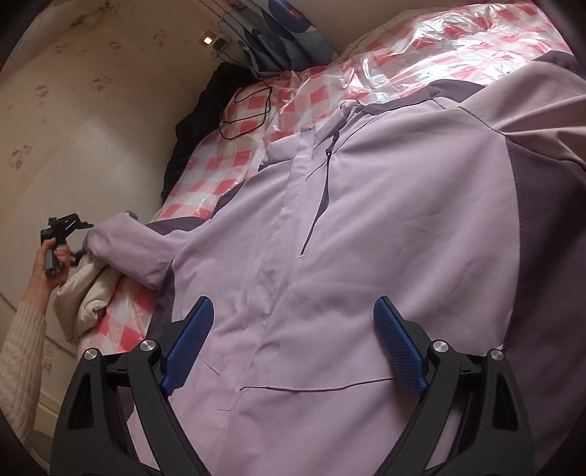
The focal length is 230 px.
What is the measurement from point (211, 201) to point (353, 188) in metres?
0.446

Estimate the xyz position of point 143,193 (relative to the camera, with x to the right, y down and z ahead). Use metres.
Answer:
(-0.579, -0.183, 0.732)

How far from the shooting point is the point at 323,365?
0.114 metres

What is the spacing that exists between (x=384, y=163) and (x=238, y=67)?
0.918m

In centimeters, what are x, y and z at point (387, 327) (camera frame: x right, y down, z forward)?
(4.6, 4.2, 9.6)

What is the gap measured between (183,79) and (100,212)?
2.736 ft

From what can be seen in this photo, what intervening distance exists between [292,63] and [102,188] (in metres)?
0.862

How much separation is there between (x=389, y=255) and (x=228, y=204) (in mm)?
315

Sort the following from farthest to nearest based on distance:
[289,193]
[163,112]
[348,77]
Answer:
[163,112] > [348,77] > [289,193]

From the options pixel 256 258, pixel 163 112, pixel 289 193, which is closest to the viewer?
pixel 256 258

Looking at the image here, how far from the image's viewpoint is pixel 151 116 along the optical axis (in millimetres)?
770

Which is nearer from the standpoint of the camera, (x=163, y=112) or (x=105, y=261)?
(x=105, y=261)

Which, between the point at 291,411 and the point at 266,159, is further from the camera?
the point at 266,159

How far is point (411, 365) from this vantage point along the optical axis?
68 millimetres

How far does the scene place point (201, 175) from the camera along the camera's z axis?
650 millimetres

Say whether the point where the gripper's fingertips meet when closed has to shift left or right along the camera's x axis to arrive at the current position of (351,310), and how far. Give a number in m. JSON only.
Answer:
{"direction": "right", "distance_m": 0.034}

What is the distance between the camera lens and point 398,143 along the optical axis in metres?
0.176

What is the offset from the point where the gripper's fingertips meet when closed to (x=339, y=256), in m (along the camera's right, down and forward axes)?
(0.032, -0.026, 0.023)

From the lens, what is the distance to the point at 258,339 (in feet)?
0.554

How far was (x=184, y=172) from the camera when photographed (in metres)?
0.671

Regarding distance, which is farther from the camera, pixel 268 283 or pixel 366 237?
pixel 268 283

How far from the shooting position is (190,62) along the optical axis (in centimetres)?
80.1

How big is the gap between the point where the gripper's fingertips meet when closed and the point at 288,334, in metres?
0.031

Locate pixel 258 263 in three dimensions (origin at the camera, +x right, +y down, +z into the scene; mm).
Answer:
(-36, 25, 248)

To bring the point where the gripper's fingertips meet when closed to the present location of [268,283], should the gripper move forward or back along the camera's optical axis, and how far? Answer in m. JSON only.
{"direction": "forward", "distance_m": 0.070}

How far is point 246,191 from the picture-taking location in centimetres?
37.6

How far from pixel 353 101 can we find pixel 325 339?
334 millimetres
